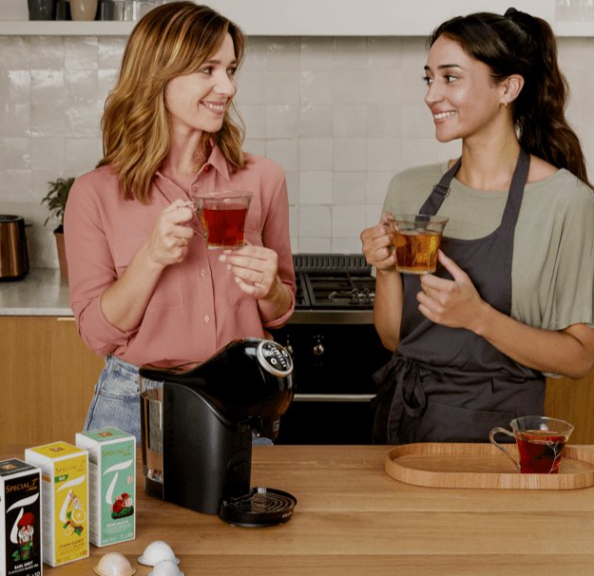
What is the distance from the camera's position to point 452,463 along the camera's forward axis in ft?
5.70

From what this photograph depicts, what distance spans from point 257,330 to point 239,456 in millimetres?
516

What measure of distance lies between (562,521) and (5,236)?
91.5 inches

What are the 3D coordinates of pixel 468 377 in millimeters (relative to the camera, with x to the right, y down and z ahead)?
(363, 190, 2046)

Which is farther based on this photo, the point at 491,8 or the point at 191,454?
the point at 491,8

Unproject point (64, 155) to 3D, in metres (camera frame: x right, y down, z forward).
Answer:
(-0.86, -0.49, 3.54)

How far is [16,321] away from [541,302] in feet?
5.45

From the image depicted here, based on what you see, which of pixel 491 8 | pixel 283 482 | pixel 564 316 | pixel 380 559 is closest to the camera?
pixel 380 559

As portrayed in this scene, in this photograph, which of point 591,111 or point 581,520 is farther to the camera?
point 591,111

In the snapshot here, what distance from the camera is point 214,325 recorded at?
1940mm

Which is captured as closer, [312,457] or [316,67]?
[312,457]

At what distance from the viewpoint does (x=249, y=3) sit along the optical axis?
3010mm

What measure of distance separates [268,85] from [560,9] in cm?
104

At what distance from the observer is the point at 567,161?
211cm

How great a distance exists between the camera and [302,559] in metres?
1.36

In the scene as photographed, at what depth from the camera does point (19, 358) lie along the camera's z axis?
2.98 m

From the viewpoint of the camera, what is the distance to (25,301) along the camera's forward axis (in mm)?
3013

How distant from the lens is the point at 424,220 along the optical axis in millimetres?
1764

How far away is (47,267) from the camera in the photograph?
3.62 m

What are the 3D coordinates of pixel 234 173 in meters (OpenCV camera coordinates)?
(-0.13, -0.24, 2.04)

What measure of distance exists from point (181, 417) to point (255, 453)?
306mm

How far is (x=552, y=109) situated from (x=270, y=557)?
1.23 metres

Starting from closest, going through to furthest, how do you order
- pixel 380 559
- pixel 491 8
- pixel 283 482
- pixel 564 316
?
pixel 380 559 → pixel 283 482 → pixel 564 316 → pixel 491 8
